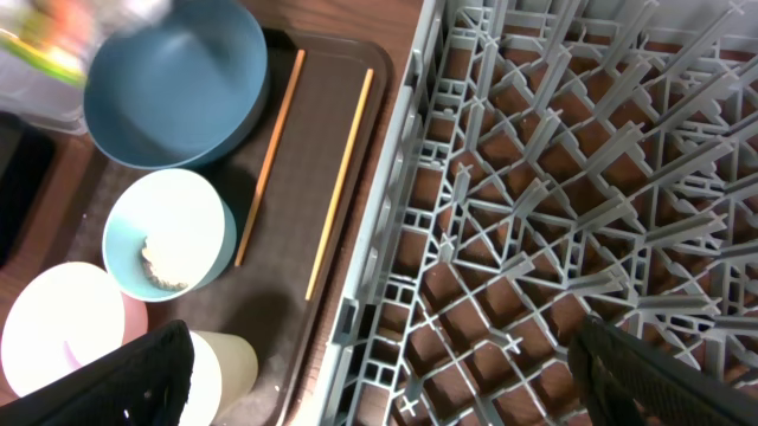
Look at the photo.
**Question:** Which way should the light blue bowl at [172, 205] slide to get farther from the centre of the photo, right or left? Return JSON.
**Answer:** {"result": "left"}

**Question:** The light blue bowl at [172, 205] would fall on which page of a book spread, right or left, if the image is printed as-is? Return JSON.
**Answer:** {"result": "left"}

**Question:** To put the brown serving tray at [251, 305] at the image centre by turning the camera, should the camera turn left or right? Return JSON.
**Answer:** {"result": "left"}

**Question:** If one sentence says the brown serving tray at [251, 305] is not left of centre and another says the brown serving tray at [251, 305] is not right of centre, which sentence is wrong, the second or the first? Return JSON.
**Answer:** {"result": "the first"}

